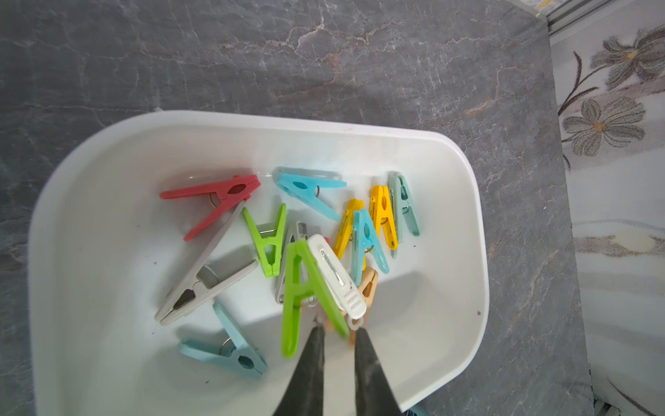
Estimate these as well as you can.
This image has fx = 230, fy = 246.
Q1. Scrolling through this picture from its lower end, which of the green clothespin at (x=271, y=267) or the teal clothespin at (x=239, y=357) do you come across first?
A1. The teal clothespin.

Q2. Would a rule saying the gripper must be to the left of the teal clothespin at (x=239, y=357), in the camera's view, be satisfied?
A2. No.

